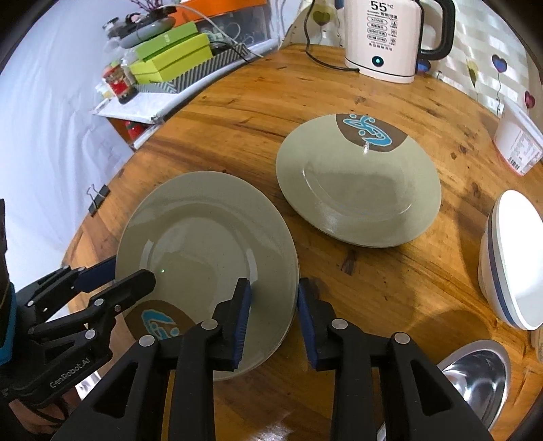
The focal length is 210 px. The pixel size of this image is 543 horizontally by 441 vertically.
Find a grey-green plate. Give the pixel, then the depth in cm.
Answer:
[204, 244], 15.0 cm

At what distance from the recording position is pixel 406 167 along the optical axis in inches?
6.19

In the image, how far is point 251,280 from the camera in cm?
12.9

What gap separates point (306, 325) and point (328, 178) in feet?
0.408

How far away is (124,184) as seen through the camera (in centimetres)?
23.8

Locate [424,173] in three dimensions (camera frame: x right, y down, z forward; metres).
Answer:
(0.139, -0.051, 0.147)

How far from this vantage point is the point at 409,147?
0.529ft

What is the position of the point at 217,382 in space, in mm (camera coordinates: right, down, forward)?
(-40, 113, 121)

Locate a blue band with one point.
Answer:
[495, 271]

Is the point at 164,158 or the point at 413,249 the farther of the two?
the point at 164,158

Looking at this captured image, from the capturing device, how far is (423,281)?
0.126m

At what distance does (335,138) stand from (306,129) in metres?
0.030

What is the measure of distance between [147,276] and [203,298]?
4.5 centimetres

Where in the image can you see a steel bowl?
(475, 377)

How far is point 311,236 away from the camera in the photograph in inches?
6.26

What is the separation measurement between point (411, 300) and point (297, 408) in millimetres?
113

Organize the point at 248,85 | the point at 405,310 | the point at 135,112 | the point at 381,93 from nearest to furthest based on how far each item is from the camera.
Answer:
the point at 405,310 → the point at 381,93 → the point at 248,85 → the point at 135,112

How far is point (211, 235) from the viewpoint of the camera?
15.0cm

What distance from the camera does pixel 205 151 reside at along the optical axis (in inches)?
8.89

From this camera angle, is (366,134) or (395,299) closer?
(395,299)
